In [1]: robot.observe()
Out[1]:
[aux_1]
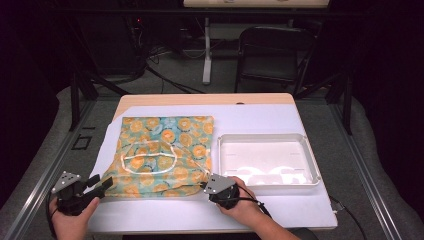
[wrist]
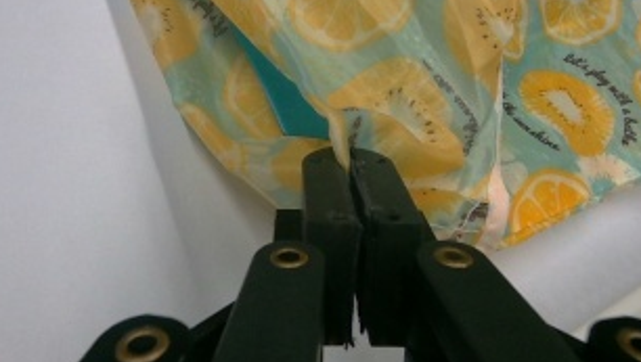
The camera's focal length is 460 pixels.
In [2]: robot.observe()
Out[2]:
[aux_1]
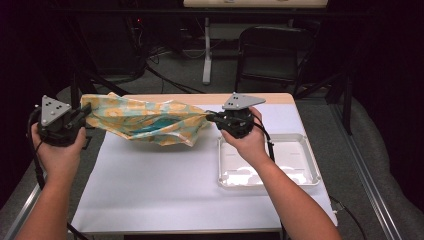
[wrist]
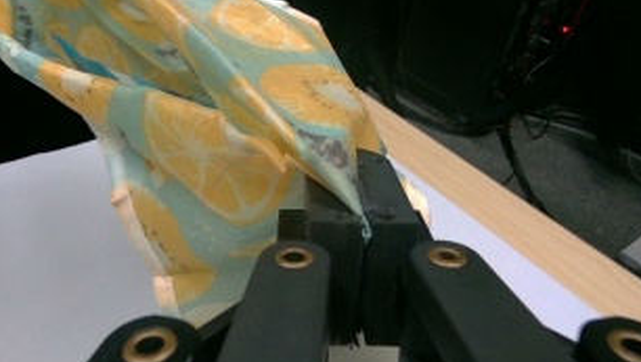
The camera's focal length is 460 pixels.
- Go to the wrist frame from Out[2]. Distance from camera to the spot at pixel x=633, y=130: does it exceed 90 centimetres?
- yes
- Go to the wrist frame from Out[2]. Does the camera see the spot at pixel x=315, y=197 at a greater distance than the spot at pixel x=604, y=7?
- no
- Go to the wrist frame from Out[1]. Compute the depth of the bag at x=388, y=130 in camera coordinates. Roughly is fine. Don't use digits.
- twelve centimetres
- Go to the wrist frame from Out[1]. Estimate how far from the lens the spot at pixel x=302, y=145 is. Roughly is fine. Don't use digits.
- fourteen centimetres
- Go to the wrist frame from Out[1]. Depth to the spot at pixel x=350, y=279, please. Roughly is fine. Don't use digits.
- eight centimetres
